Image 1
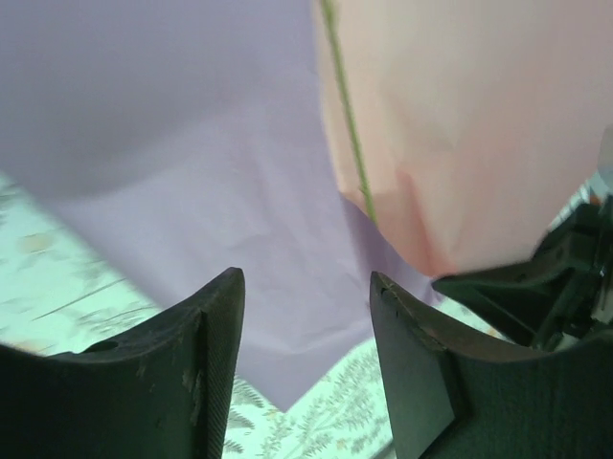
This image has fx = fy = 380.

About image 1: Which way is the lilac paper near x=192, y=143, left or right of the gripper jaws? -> Left.
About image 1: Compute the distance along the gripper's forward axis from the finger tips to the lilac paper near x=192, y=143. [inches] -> Approx. 4.1 in.
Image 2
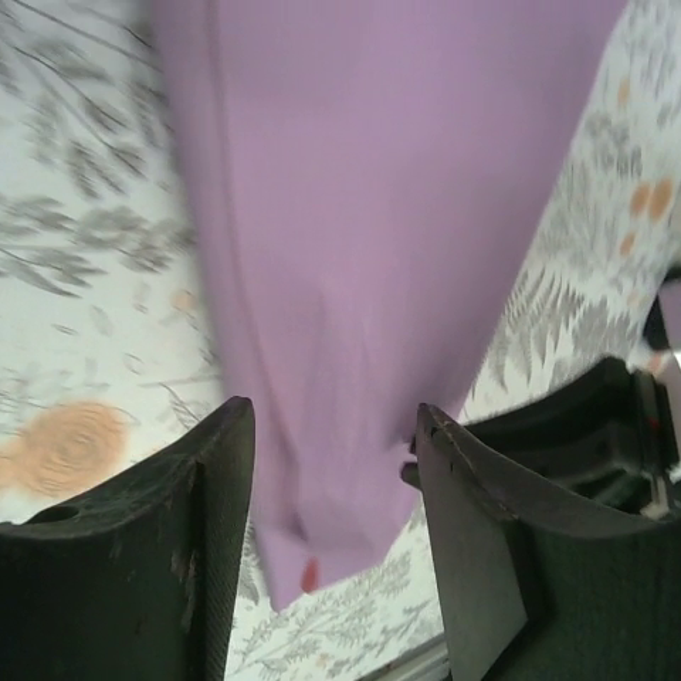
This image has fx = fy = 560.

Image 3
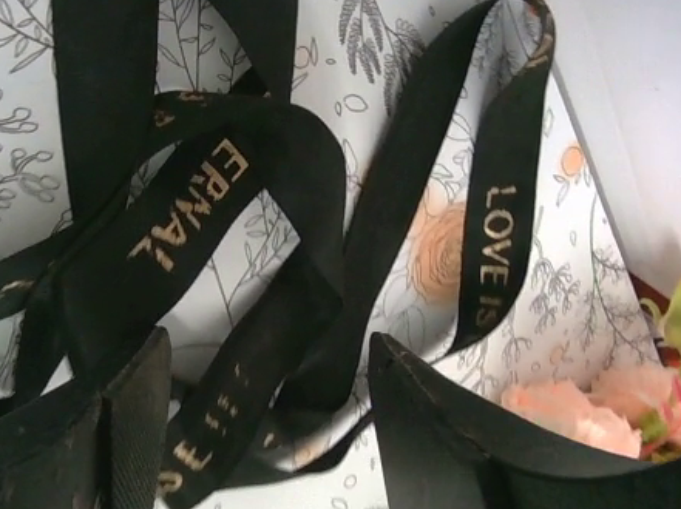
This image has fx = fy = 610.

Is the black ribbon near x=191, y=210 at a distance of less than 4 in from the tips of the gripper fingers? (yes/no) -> yes
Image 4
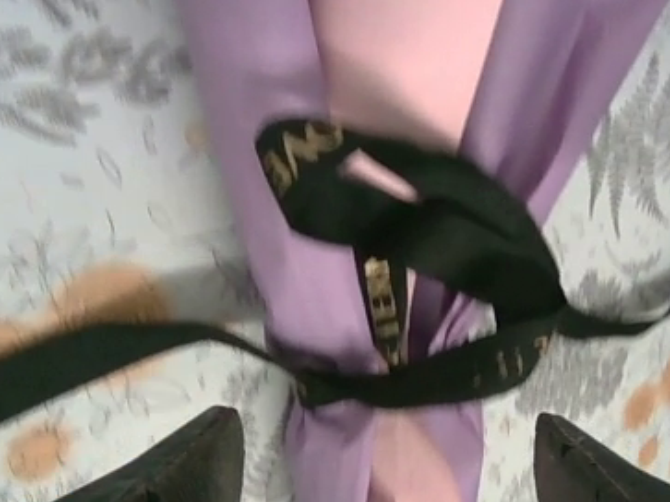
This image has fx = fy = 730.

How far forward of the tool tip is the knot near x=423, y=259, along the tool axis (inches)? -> 4.5 in.
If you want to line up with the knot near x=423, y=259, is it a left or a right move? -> Pretty sure it's right.
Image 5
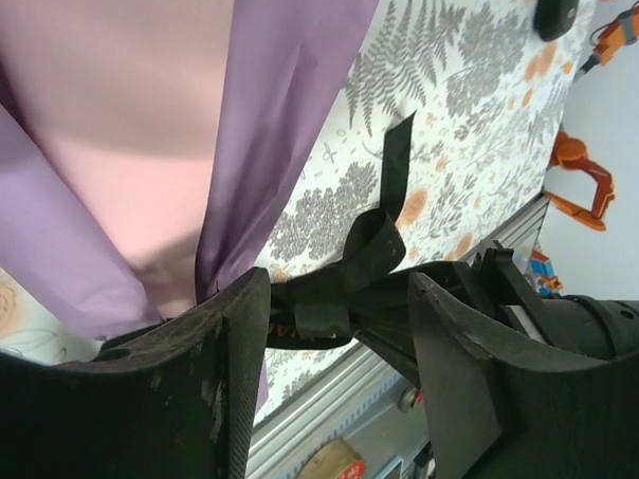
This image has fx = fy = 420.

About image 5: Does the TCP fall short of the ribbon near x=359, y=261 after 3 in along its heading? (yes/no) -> no
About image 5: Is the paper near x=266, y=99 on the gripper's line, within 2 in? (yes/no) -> yes
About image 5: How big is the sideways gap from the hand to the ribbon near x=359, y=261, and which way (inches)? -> Should be 0.4 in right.
